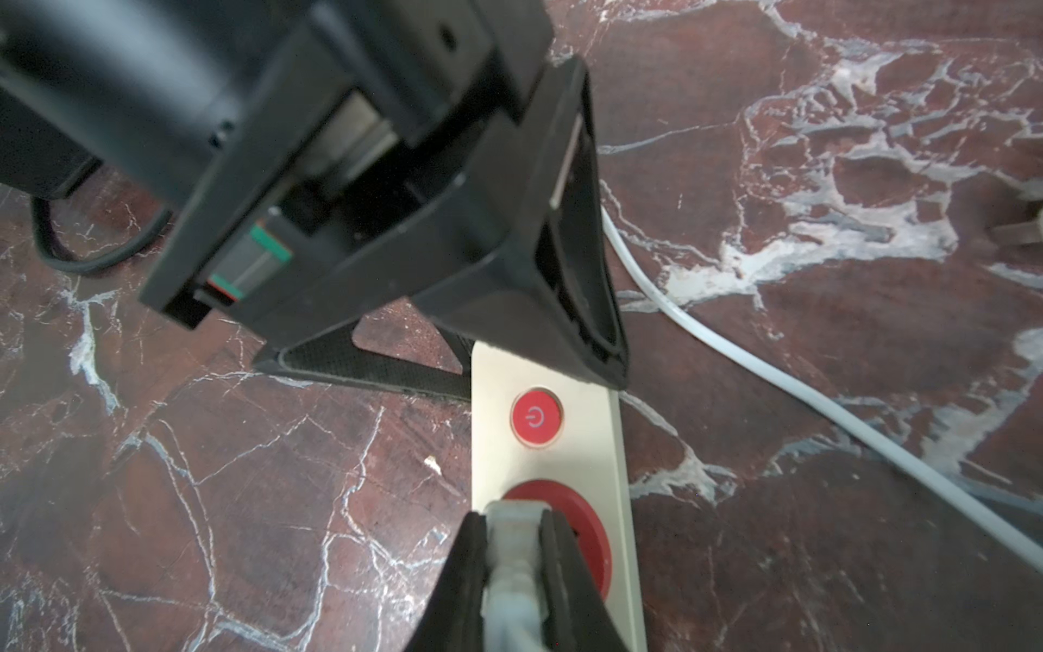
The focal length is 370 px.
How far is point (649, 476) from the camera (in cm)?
13.0
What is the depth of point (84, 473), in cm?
20.3
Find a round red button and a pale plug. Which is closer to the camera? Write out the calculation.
Round red button: at (536, 417), depth ≈ 11.4 cm
Pale plug: at (517, 563), depth ≈ 7.4 cm
Comparison: 7.4 < 11.4
Closer: pale plug
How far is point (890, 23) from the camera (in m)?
0.147
